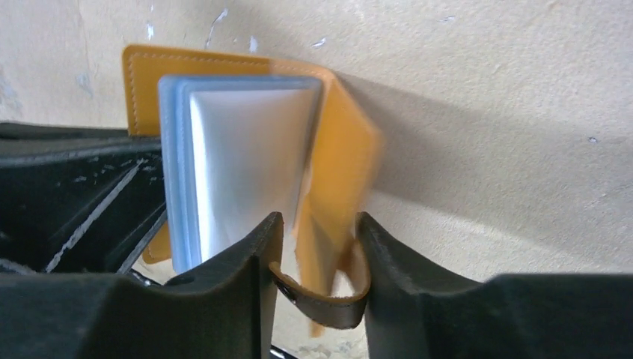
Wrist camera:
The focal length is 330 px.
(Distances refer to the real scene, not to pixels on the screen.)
Distance (pixel (288,245), pixel (16,264))	12.5 cm
nearer of pixel (355,34) and pixel (16,264)	Pixel (16,264)
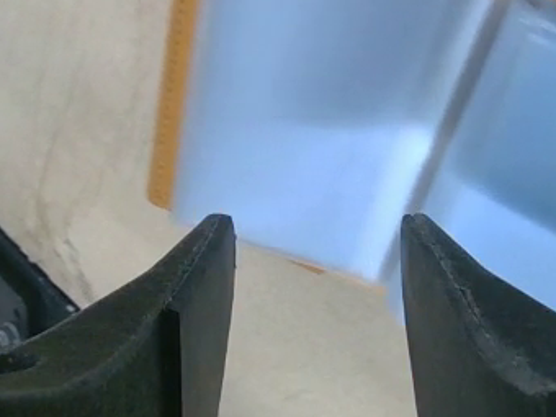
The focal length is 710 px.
Distance (pixel (12,152), pixel (342,314))	20.3 cm
nearer of pixel (501,283) and pixel (342,314)	Pixel (501,283)
